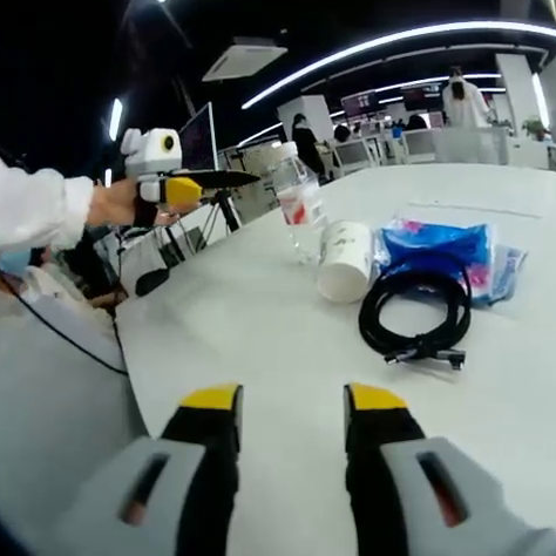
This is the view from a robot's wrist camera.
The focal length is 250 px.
Based on the image, is the cup less than 10 centimeters across? Answer in JSON.
Answer:
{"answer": true}
For the cup at x=345, y=260 to reach the location of the bottle at x=298, y=204, what distances along the camera's left/right, up/down and forward/back are needed? In cm, please. Count right and up and forward as positive. Answer in JSON.
Answer:
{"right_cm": -4, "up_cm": 8, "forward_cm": 8}
